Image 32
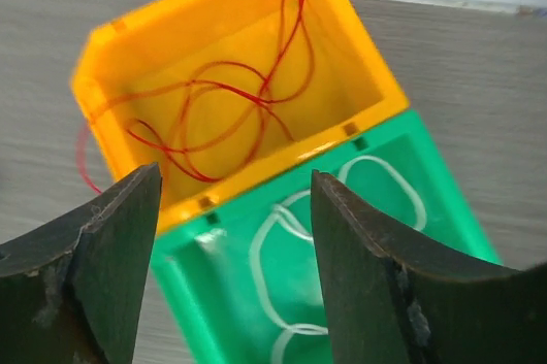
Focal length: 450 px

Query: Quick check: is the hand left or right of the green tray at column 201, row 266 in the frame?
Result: right
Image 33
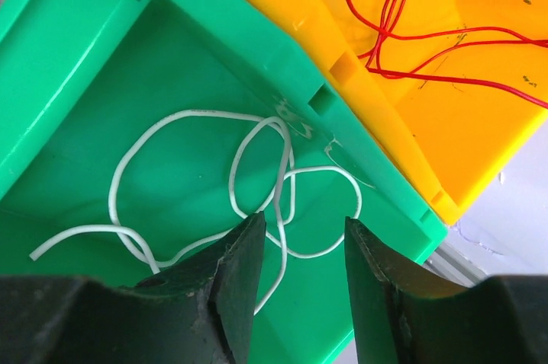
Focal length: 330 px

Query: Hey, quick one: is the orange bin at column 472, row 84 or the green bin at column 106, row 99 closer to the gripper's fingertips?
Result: green bin
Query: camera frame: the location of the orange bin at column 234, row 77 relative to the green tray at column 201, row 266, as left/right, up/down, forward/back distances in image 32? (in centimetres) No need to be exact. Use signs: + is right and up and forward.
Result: [+2, +13, +2]
